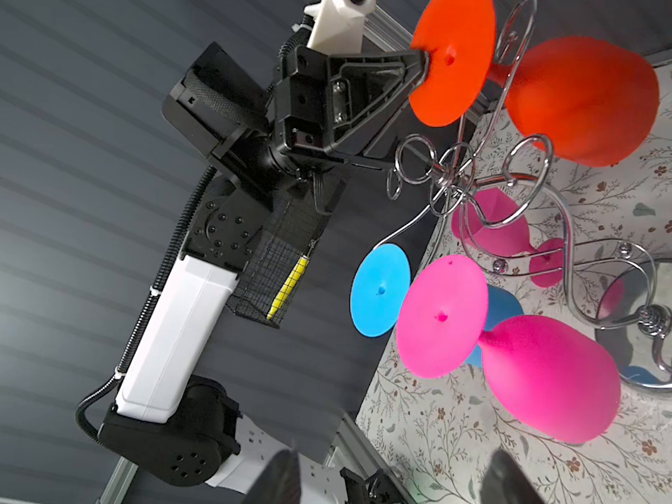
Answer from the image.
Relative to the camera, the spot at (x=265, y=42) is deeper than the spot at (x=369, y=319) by 0.463 metres.
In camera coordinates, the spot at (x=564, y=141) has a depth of 0.268 metres.
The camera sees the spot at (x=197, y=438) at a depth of 0.468 metres.
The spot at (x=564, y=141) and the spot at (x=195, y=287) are 0.324 metres apart.
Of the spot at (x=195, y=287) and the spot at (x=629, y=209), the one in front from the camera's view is the spot at (x=195, y=287).
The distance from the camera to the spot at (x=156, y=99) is 0.781 metres.
